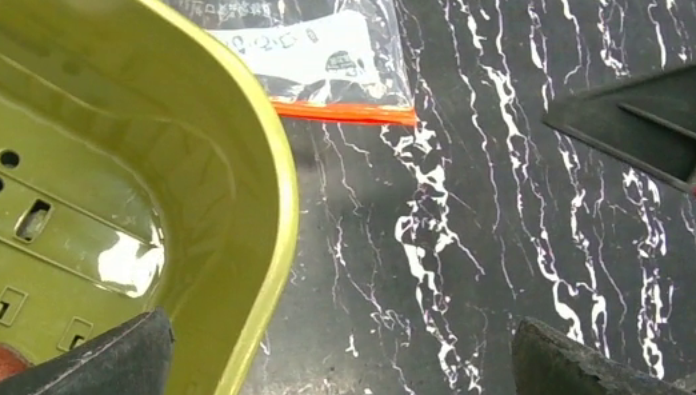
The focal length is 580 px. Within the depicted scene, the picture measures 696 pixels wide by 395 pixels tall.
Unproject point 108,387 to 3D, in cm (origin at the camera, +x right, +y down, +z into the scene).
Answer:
(-4.6, 3.7, 10.8)

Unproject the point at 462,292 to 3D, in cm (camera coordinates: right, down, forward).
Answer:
(9.1, 7.6, 45.4)

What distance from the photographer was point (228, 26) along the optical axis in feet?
1.299

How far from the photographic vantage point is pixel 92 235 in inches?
12.38

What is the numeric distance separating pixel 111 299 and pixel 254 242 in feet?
0.435

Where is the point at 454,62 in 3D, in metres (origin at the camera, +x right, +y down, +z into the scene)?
(0.088, -0.112, 0.493)

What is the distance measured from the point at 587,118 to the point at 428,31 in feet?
0.718

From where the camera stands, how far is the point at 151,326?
0.436 feet

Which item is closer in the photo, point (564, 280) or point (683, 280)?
point (564, 280)

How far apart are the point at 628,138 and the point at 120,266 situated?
0.906ft

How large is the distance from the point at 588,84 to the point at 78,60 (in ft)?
1.560

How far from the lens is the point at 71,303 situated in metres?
0.302

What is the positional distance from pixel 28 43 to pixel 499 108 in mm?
370

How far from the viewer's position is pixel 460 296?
1.487 ft

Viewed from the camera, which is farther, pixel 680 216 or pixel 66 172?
pixel 680 216

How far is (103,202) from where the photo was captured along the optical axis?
1.053 feet

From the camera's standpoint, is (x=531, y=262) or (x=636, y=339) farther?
(x=636, y=339)

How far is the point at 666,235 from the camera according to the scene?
591 millimetres

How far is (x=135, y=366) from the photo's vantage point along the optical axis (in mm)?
122

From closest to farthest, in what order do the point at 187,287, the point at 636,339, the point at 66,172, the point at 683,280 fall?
the point at 187,287, the point at 66,172, the point at 636,339, the point at 683,280

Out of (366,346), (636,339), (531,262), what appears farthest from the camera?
(636,339)

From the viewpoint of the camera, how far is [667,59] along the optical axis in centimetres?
64.2

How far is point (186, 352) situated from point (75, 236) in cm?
11.8
